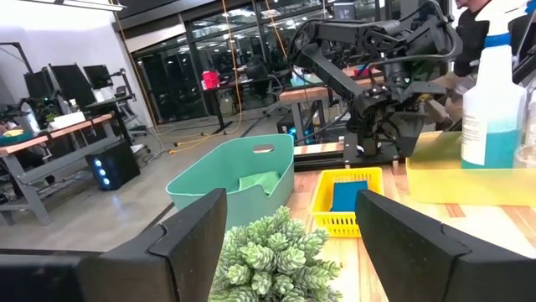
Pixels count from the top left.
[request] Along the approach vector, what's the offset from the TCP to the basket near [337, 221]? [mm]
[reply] 264 mm.
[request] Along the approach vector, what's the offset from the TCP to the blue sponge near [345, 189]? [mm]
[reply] 370 mm.
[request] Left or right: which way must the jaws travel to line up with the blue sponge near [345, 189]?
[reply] Right.
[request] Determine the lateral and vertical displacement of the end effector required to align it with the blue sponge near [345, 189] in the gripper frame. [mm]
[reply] Right by 134 mm, down by 187 mm.
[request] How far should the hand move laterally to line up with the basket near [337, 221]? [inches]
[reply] Right by 4 in.
